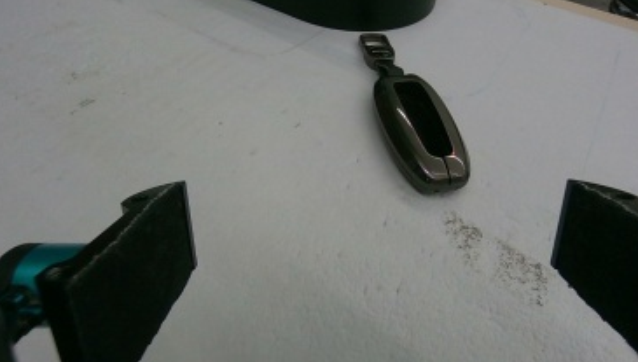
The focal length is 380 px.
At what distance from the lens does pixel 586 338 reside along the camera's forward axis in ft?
0.46

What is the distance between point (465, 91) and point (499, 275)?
0.14 meters

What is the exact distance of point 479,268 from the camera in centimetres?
16.0

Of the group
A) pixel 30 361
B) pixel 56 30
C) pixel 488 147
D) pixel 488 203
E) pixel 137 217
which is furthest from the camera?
pixel 56 30

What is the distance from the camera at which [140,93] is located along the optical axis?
0.23 metres

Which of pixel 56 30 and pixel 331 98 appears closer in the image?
pixel 331 98

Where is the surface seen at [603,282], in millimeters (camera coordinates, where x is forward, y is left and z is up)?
(78, -60, -22)

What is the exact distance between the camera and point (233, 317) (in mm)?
145

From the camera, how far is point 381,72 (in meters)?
0.25

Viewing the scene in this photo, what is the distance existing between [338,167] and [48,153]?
151 millimetres

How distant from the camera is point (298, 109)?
229 millimetres

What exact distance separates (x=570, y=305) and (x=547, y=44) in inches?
9.01

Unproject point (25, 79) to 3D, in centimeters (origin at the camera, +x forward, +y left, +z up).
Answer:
(24.2, 18.3, 6.3)

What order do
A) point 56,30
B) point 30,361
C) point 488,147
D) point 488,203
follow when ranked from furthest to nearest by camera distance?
point 56,30
point 488,147
point 488,203
point 30,361

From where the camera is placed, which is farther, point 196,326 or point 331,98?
point 331,98

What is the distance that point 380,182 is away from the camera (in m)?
0.19

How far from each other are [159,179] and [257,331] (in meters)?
0.09

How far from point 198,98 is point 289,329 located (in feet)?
0.50

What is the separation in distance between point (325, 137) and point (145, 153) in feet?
0.32

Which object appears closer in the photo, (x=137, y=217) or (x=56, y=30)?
(x=137, y=217)

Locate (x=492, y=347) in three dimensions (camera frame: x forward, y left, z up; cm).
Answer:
(13.9, -6.5, -6.2)

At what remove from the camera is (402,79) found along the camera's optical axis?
0.22m

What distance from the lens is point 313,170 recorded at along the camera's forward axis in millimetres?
196
